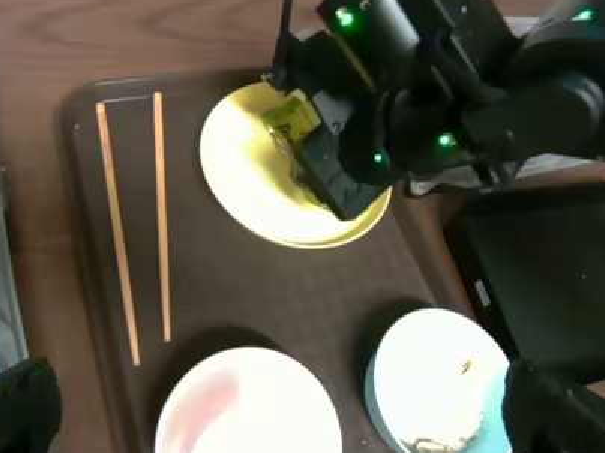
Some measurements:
Determine the left-right offset of the white bowl at (249, 429) from the fingertips. (Unit: centimetres)
left 1.9
Determine the left-right offset of the black tray at (310, 303) from the fingertips. (Unit: centimetres)
right 2.7
Vertical offset of the white bowl at (249, 429) w.r.t. gripper axis, tool frame. (Unit: centimetres)
down 21.7
Along the approach direction, how far must the gripper still advance to reach the black tray at (310, 303)? (Unit: centimetres) Leave out the unit.
26.5
how far ahead along the gripper direction is the white bowl at (249, 429)
(Unit: centimetres) Leave out the unit.
17.1
